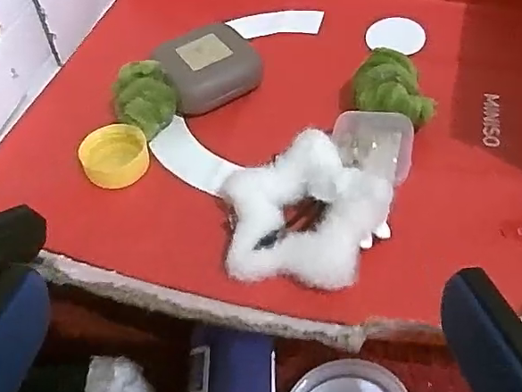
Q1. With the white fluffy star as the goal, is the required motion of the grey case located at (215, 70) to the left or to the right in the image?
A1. Right.

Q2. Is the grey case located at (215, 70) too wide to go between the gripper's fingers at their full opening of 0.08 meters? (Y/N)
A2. N.

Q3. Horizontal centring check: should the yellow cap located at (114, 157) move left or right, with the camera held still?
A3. Right.

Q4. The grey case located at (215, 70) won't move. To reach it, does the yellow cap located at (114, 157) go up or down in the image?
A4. Up.

